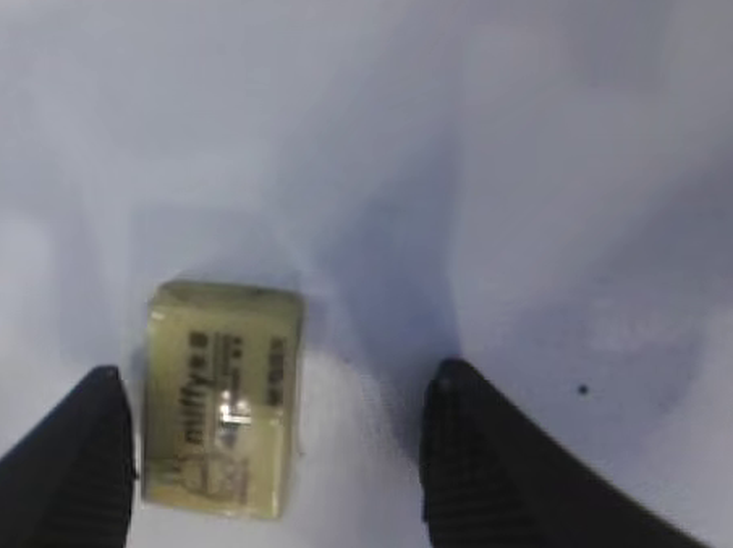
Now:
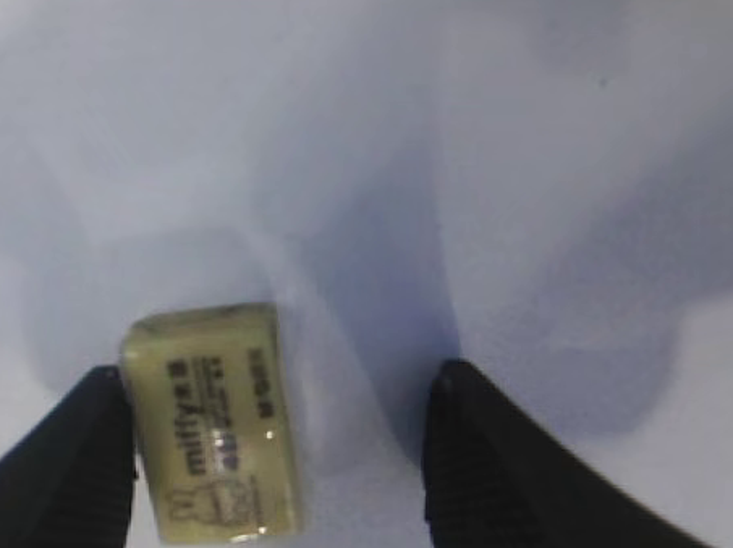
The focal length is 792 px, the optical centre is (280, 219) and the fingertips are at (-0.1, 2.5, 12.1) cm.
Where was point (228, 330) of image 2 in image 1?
[256, 314]
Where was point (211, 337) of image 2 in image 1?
[238, 317]
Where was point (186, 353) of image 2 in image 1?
[211, 327]
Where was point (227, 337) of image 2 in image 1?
[253, 320]
